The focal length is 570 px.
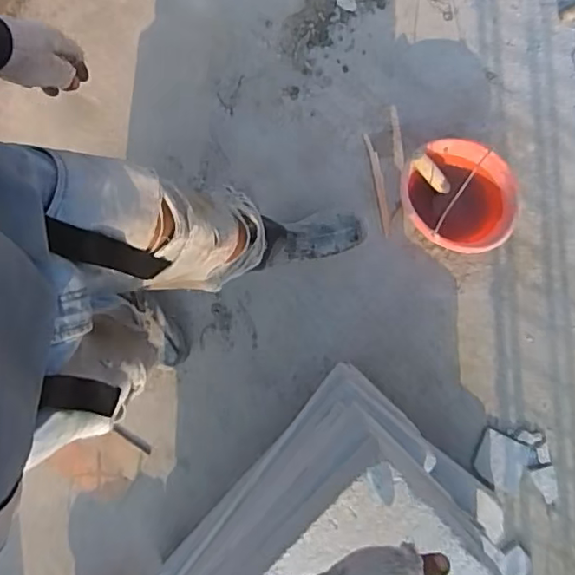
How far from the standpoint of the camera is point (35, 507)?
1.437 metres

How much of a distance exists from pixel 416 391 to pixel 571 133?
2.533ft

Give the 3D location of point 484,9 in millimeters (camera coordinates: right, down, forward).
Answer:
(546, -768, 1454)

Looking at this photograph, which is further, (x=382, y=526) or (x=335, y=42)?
(x=335, y=42)

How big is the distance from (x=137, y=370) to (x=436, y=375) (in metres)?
0.783

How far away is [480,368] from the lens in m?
1.390

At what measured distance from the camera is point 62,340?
0.556m

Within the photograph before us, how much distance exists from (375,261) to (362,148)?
29.9 cm

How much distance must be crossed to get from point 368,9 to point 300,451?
1139 millimetres

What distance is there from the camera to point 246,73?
4.715 feet

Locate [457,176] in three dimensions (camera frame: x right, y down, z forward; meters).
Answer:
(0.391, -0.260, 1.269)

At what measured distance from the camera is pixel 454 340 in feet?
4.517

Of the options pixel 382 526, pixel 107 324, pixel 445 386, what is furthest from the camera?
pixel 445 386

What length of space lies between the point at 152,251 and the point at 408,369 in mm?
834

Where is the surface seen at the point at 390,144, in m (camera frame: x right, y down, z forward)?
(0.272, -0.381, 1.439)

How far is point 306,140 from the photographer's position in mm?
1444

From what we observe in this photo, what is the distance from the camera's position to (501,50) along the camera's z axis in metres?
1.441

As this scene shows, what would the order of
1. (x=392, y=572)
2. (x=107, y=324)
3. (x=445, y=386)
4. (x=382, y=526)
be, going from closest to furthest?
(x=392, y=572) < (x=382, y=526) < (x=107, y=324) < (x=445, y=386)

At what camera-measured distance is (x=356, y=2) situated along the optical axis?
144.6 centimetres

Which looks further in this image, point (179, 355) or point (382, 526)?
point (179, 355)

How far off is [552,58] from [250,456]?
128.1 cm

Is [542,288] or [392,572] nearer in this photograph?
[392,572]

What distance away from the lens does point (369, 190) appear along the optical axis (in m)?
1.411
